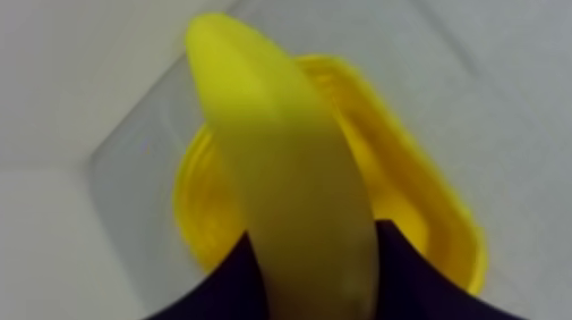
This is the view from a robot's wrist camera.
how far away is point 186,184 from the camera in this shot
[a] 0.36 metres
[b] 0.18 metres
a
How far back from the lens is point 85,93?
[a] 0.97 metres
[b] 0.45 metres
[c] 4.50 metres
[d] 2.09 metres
b
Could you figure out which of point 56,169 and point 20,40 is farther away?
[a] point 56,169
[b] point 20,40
a
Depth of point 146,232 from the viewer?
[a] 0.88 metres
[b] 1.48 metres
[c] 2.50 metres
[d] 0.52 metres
d
